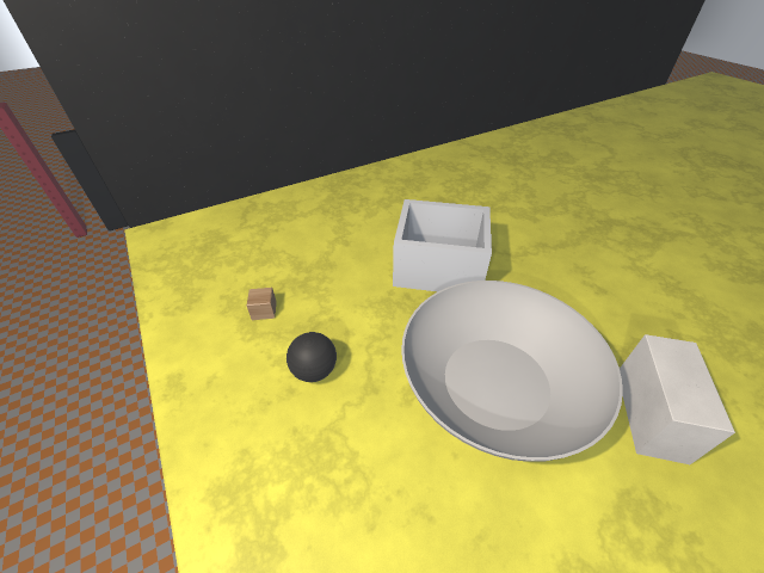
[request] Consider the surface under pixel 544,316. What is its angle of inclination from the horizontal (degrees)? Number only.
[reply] 50
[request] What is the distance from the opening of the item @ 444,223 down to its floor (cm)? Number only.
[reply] 6.5
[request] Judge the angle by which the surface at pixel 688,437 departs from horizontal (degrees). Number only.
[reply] 90
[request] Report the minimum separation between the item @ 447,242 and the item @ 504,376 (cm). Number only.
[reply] 2.8
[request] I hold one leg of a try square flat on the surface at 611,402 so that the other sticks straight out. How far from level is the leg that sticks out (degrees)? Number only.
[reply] 23
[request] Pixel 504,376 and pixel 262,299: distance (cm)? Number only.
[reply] 28.9
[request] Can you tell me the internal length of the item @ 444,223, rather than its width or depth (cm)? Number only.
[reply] 9.9
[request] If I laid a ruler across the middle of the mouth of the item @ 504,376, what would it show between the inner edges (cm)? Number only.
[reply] 19.7
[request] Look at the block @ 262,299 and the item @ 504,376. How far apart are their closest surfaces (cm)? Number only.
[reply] 17.0
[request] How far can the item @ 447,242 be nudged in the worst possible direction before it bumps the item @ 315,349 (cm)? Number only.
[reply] 13.2
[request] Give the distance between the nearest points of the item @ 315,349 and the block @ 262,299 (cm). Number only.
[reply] 6.9
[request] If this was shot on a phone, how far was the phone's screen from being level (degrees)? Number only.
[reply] 46
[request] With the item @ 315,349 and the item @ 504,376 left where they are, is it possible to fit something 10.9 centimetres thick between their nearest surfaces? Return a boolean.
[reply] False
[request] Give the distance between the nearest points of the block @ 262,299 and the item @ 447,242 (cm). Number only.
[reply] 15.2
